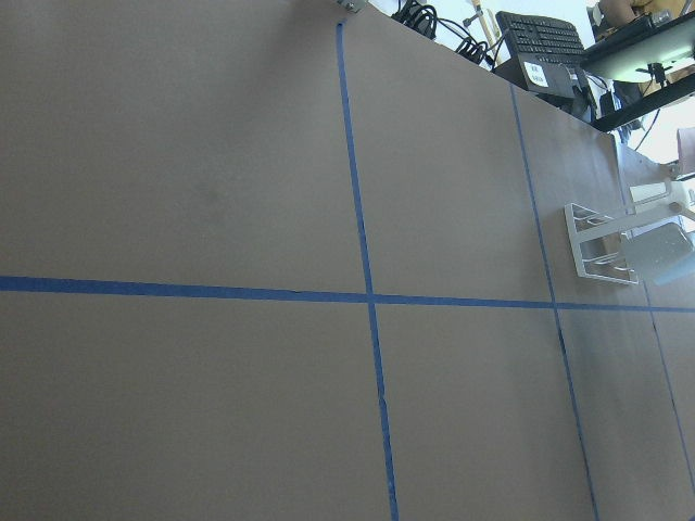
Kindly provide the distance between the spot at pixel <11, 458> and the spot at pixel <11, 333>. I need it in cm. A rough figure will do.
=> 8cm
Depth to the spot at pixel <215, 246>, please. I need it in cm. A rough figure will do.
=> 44cm
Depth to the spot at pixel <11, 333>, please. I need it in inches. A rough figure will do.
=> 13in
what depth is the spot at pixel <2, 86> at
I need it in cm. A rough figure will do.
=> 36cm
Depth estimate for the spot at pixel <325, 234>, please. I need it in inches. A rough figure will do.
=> 21in
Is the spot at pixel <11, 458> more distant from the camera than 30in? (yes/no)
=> No
